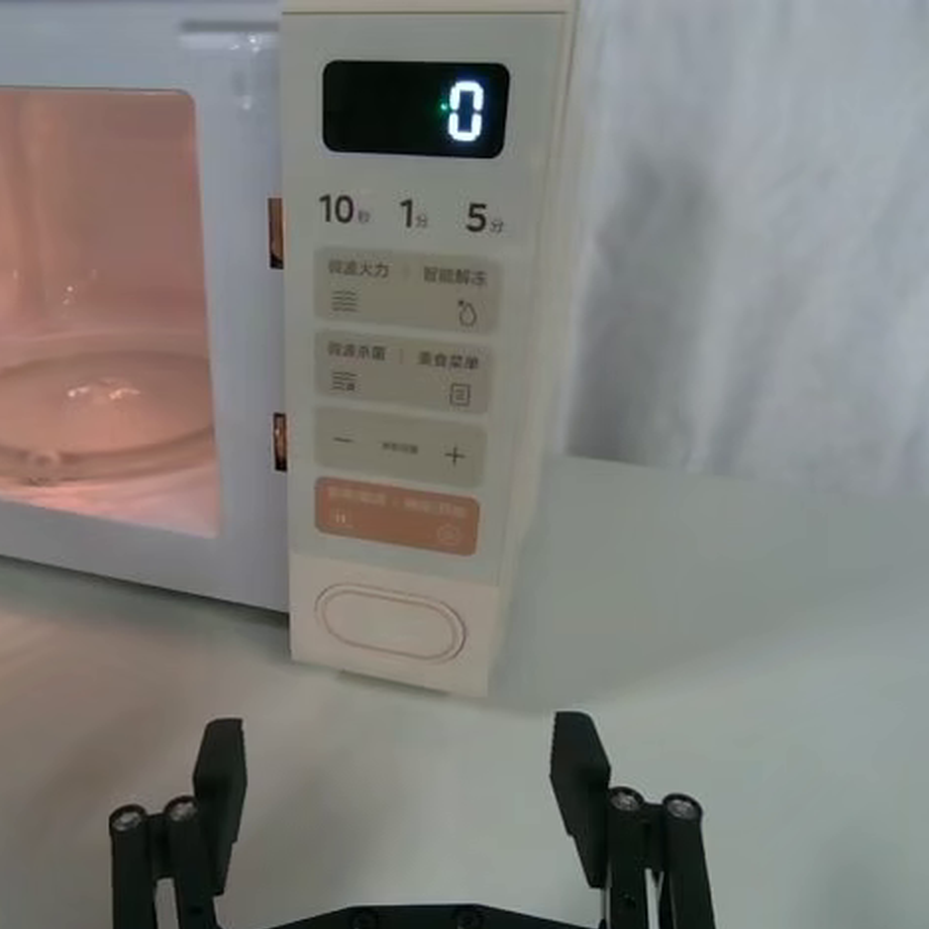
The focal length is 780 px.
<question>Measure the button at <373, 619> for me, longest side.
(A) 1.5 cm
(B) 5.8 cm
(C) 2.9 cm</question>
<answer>B</answer>
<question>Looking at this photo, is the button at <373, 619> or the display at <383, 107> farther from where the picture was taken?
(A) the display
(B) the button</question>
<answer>B</answer>
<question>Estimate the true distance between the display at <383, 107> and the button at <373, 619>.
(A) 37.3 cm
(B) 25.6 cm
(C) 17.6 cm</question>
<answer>C</answer>
